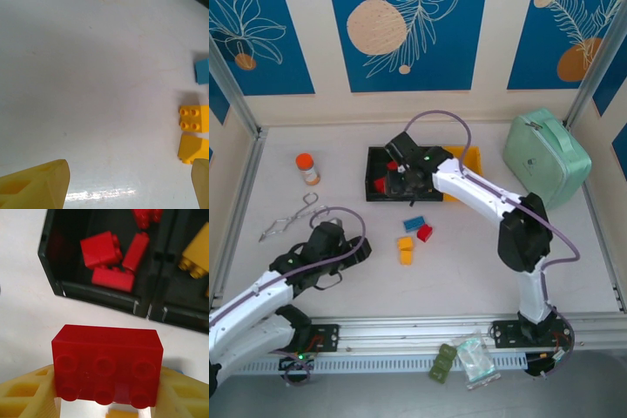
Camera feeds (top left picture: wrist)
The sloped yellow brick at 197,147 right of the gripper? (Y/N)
Y
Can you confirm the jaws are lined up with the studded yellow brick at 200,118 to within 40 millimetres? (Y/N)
N
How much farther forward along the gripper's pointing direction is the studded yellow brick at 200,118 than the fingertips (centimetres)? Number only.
9.7
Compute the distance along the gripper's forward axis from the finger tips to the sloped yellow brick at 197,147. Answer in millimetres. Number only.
84
